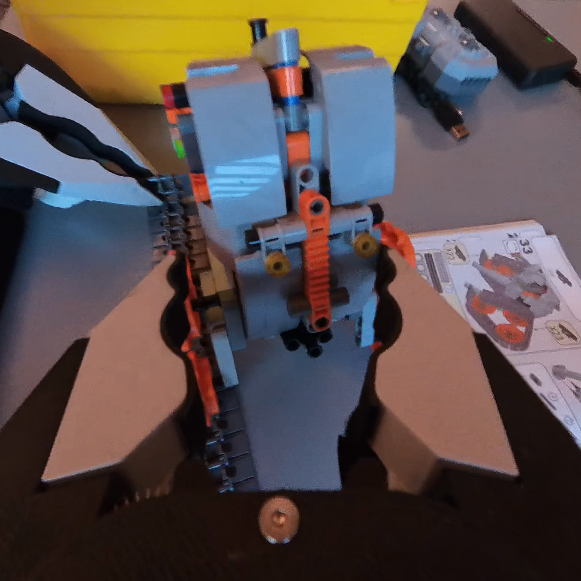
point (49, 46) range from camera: 24.6 cm
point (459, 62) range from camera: 28.9 cm
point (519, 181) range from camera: 29.2 cm
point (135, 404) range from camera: 7.2 cm
